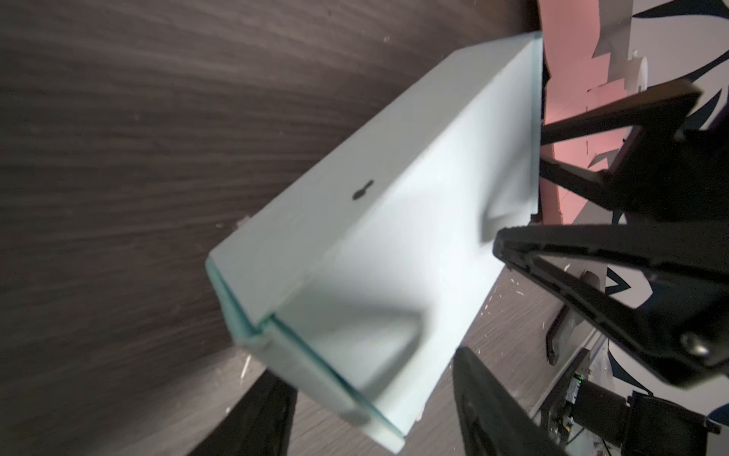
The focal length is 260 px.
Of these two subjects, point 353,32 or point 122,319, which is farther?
point 353,32

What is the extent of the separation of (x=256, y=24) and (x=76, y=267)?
0.096 meters

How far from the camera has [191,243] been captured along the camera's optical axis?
0.092 m

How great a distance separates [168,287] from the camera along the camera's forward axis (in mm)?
89

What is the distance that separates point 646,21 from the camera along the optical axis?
511 millimetres

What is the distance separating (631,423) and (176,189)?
21.51 inches

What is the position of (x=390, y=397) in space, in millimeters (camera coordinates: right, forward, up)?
(6, 92, -61)

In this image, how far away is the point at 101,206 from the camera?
7.8 cm

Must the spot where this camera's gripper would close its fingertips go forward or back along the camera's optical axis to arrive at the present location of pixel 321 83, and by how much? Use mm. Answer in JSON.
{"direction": "forward", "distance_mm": 23}

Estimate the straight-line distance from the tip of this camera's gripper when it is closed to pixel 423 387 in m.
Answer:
0.030

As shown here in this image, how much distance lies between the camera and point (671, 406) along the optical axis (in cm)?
31.7

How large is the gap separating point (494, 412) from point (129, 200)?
121 mm

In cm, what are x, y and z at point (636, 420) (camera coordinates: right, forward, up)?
(34.4, 33.3, -24.9)

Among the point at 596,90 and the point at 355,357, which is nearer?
the point at 355,357

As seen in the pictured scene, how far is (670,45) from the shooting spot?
0.489 m

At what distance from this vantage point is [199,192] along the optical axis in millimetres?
92

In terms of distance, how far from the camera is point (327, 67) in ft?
0.386

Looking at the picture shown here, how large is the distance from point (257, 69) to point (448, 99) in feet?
0.252

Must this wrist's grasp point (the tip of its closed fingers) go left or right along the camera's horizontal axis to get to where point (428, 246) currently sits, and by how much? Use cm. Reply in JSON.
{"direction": "right", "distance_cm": 2.1}

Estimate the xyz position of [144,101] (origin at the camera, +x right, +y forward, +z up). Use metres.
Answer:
(-0.073, 0.081, 0.034)

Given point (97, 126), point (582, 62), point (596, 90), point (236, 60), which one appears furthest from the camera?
point (596, 90)

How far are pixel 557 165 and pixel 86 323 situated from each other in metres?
0.222

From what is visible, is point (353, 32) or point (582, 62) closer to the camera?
point (353, 32)

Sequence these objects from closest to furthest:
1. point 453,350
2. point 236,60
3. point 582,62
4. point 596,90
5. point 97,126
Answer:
point 97,126 → point 236,60 → point 453,350 → point 582,62 → point 596,90

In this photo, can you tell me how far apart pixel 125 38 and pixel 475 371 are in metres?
0.143

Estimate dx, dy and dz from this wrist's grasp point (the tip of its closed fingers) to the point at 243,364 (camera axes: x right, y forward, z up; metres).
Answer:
(-0.054, 0.013, -0.007)

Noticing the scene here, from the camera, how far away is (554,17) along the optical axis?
25.2cm
